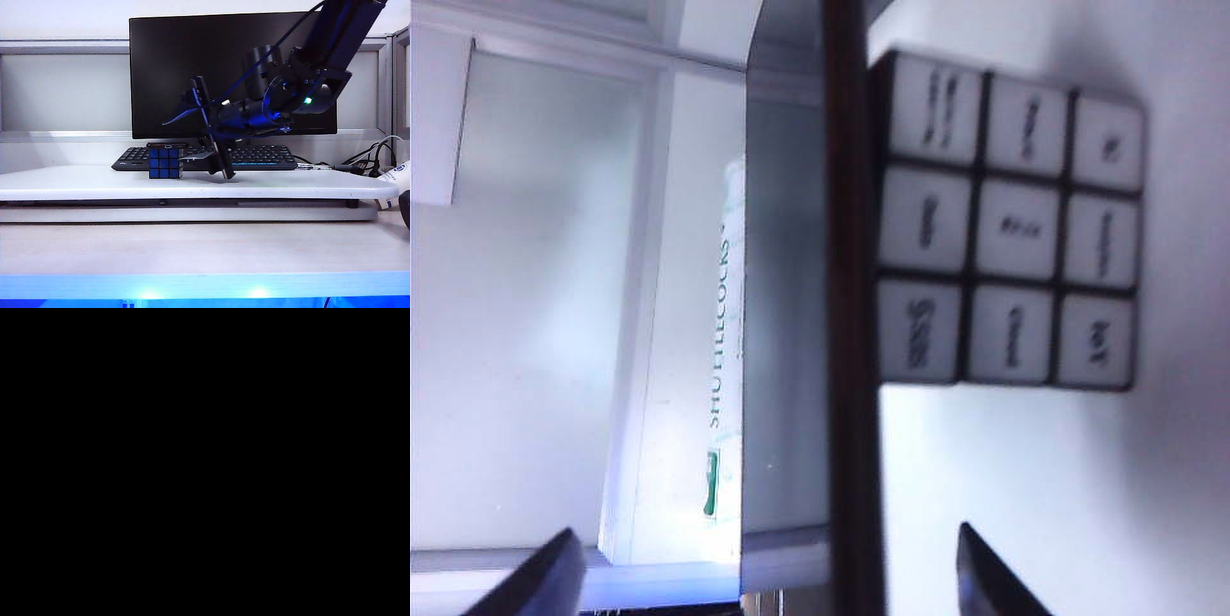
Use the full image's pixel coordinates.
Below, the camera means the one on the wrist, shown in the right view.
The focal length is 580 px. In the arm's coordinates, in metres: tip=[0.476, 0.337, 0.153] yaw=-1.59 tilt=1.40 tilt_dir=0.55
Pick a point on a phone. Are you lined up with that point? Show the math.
Phone: pixel (852, 322)
Where the gripper would land if lowered straight down: (1131, 549)
Offset right in the image ≈ 0.024 m, ignoring height (the point only appears left of the landing spot because of the viewpoint)
Offset up in the image ≈ 0.028 m
Image right, in the arm's axes = (cos(yaw), sin(yaw)) = (cos(-1.59), sin(-1.59)) = (-0.019, -1.000)
Image up, in the arm's axes = (-sin(yaw), cos(yaw)) = (1.000, -0.019)
Move = offset right × image right + offset up × image up = 0.024 × (-0.019, -1.000) + 0.028 × (1.000, -0.019) = (0.028, -0.025) m
Goal = tip + move = (0.476, 0.337) + (0.028, -0.025) = (0.504, 0.312) m
Length of the move = √(0.028² + (-0.025)²) = 0.038 m
Lined up (within 0.02 m)? 0.038 ≥ 0.02, so no
